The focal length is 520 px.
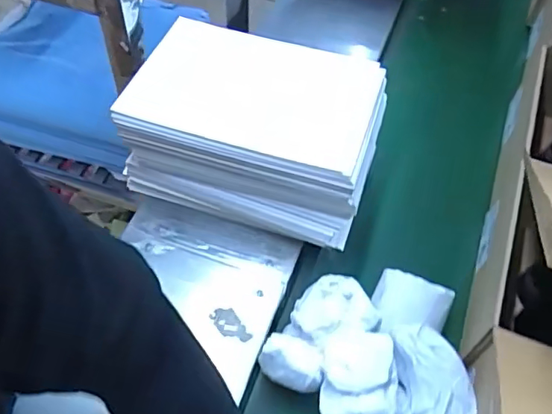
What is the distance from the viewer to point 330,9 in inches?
80.98

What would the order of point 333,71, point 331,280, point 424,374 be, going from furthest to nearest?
point 333,71, point 331,280, point 424,374

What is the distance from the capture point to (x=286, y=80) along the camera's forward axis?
28.24 inches

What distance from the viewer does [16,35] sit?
98.6 centimetres

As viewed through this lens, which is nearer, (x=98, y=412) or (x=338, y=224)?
(x=98, y=412)

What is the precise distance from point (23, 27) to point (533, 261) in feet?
3.173

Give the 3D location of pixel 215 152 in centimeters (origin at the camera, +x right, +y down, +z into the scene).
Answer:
(-7.1, -6.4, 61.4)

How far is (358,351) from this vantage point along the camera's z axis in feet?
1.806

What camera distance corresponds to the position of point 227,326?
621 millimetres

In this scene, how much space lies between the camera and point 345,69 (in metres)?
0.691

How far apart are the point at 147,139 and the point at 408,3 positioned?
0.695 metres

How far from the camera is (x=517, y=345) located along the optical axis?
522 millimetres

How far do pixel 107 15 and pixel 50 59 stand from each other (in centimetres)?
31.7

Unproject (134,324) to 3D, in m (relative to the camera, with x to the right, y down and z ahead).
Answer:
(-0.092, 0.077, 0.340)

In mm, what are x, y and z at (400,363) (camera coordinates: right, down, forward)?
(134, 168, 559)

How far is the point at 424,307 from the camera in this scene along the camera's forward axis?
2.084 ft

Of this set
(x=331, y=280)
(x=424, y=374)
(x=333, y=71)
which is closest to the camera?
(x=424, y=374)

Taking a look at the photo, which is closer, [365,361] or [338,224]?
[365,361]

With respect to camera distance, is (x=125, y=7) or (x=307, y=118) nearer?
(x=125, y=7)

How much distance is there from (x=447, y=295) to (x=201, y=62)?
1.464 ft

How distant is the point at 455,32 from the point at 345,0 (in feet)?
3.433

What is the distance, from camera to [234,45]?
2.344 ft

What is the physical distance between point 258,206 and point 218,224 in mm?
68
